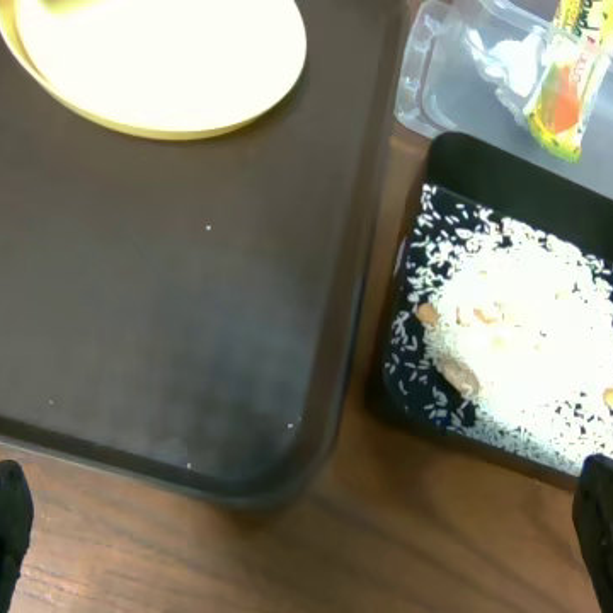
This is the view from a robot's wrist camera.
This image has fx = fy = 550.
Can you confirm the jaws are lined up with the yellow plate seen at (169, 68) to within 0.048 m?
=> no
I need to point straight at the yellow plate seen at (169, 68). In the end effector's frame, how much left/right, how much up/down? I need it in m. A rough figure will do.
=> left 0.08, up 0.06
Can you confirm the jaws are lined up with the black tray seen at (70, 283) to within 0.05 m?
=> no
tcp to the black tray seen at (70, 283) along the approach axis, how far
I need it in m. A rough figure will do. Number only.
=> 0.18
